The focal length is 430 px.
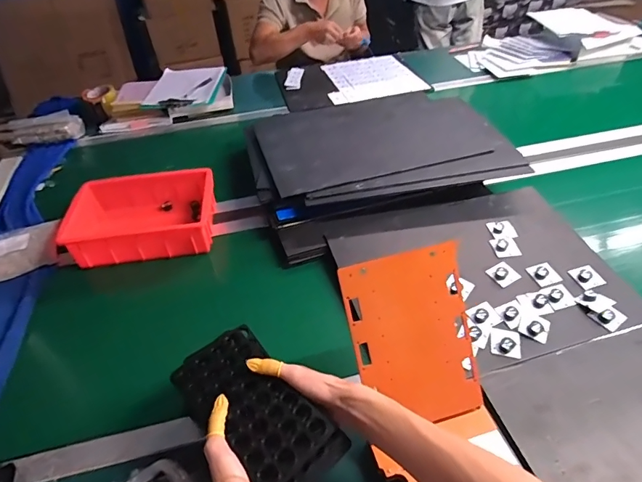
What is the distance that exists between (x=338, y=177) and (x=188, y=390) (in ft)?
1.751

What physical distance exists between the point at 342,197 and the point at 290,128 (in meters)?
0.265

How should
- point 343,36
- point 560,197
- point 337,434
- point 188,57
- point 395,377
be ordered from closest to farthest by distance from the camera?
point 337,434 → point 395,377 → point 560,197 → point 343,36 → point 188,57

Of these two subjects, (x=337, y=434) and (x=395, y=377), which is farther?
(x=395, y=377)

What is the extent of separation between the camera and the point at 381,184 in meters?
0.908

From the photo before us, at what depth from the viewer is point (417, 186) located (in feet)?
2.999

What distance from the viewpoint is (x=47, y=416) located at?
1092mm

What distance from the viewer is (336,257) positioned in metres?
0.828

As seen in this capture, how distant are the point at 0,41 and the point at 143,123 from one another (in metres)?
1.549

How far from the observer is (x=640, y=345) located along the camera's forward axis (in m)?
0.666

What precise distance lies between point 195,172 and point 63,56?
6.123 feet

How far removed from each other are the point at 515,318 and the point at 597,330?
0.435ft

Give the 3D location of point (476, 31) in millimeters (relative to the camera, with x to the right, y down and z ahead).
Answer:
(728, -979, 1987)

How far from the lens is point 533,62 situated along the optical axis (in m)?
1.361

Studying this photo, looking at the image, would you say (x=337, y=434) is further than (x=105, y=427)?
No

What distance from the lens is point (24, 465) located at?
1.925ft

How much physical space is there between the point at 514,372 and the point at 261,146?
0.697 m

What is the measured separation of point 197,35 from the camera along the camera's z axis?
238.7cm

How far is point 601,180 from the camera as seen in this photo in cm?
120.9

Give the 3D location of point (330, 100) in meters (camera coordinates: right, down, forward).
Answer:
(0.030, -0.436, 1.320)

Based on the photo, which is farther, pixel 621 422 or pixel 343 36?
pixel 343 36

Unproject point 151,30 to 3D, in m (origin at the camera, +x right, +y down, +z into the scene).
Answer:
(-0.942, -1.172, 2.363)

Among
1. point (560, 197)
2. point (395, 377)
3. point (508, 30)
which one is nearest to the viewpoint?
point (395, 377)
